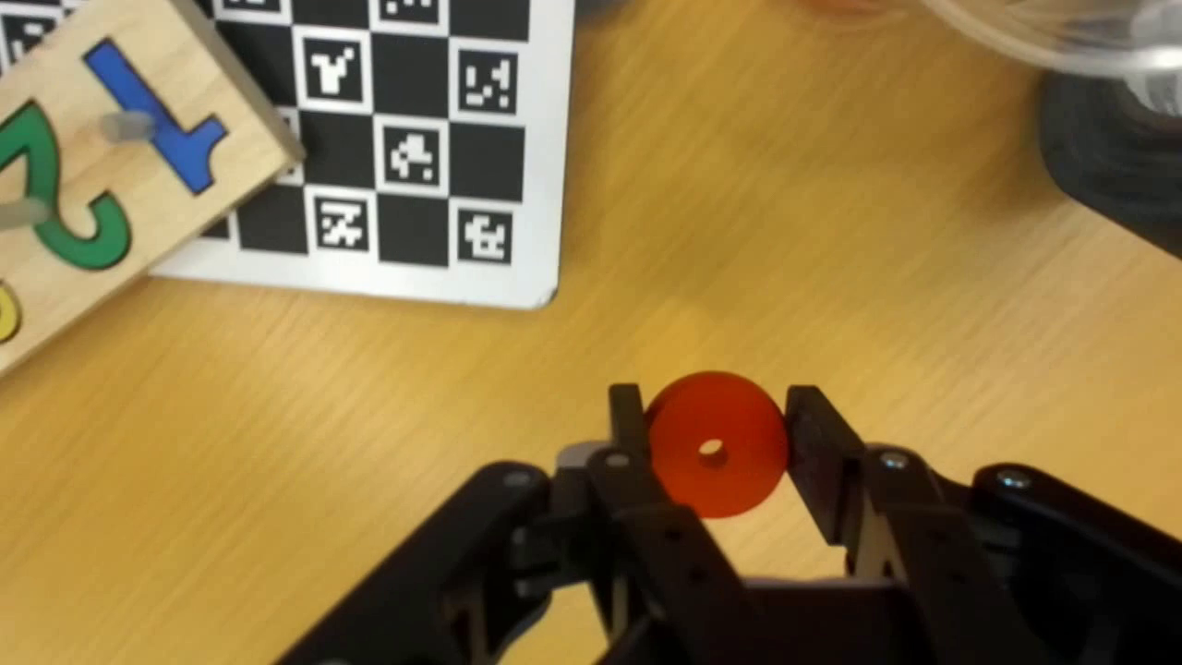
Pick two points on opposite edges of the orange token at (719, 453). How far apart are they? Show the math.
Actual size ≈ 3.6 cm
Edges: (703, 371), (732, 516)
Size in pixels = √((732 - 703)² + (516 - 371)²) = 148 px
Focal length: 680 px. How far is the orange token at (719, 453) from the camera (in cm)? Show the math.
Distance = focal length × actual size / size in pixels = 680 × 3.6 / 148 = 16.5 cm
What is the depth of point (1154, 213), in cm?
13.3
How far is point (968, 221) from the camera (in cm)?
20.2
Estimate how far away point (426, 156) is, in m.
0.178
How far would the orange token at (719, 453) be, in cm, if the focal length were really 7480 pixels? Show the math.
Distance = focal length × actual size / size in pixels = 7480 × 3.6 / 148 = 181.9 cm
